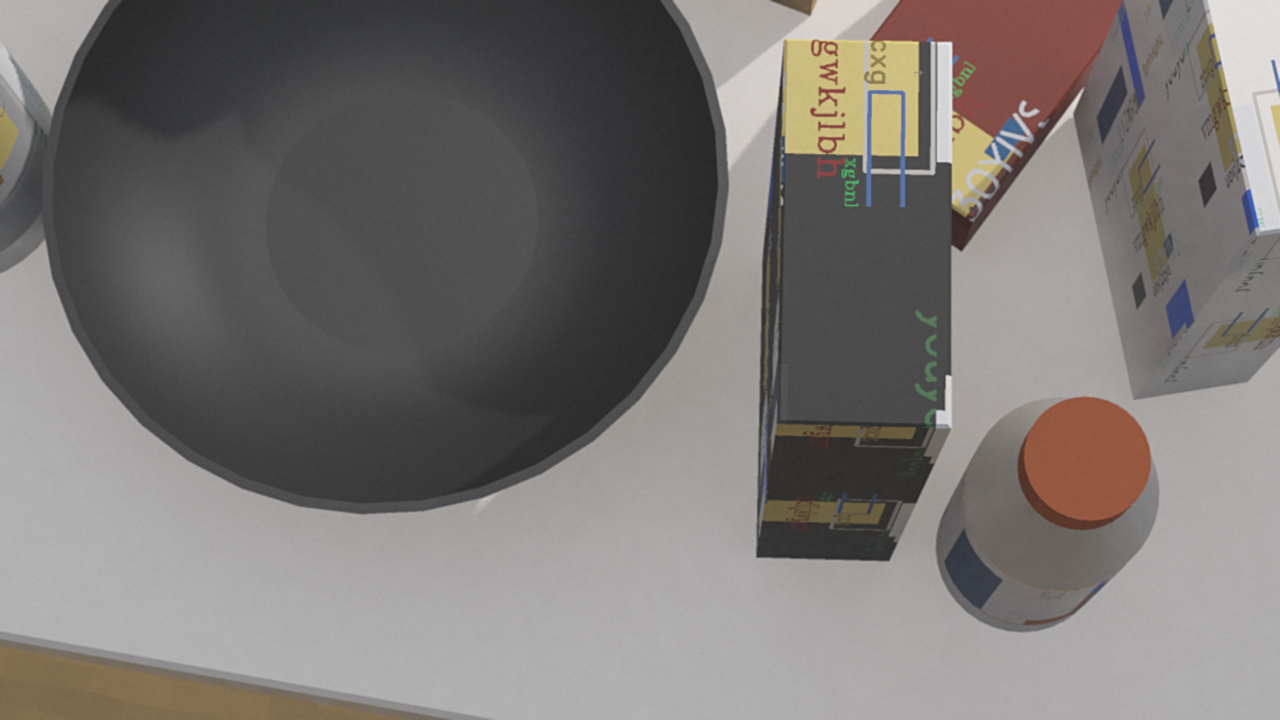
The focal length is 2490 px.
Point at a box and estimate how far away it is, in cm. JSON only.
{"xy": [854, 296], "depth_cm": 54.9}
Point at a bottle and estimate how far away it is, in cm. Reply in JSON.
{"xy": [1047, 512], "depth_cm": 59.3}
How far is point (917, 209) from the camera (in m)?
0.554
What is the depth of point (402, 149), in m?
0.741
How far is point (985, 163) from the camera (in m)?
0.707
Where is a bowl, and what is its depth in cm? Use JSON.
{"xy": [383, 232], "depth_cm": 73.5}
